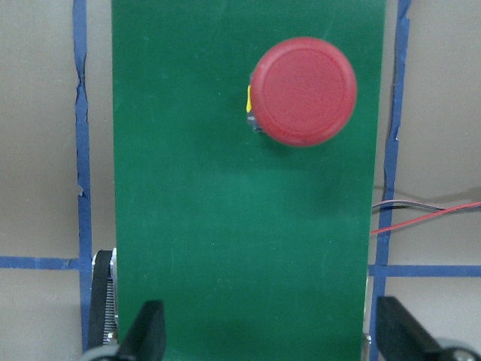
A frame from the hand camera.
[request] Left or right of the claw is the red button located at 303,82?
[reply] Confirmed: right.
